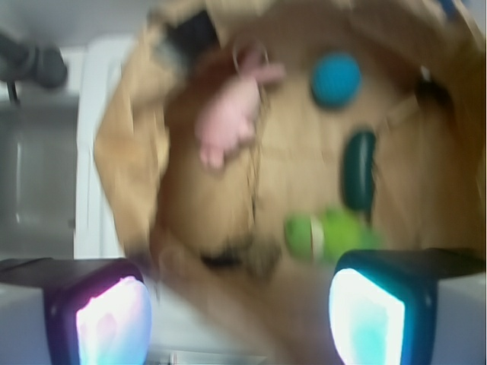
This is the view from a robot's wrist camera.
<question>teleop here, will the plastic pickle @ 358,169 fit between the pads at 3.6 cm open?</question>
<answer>yes</answer>
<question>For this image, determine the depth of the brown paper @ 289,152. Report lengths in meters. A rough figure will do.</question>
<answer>0.23 m</answer>
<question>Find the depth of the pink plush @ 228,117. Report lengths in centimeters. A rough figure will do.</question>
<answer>20 cm</answer>
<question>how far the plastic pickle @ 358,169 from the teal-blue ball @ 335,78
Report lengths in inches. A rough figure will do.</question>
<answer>3 in</answer>
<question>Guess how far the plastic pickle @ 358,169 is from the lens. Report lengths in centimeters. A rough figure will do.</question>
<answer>21 cm</answer>
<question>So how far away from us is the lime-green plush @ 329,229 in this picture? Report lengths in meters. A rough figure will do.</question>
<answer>0.20 m</answer>
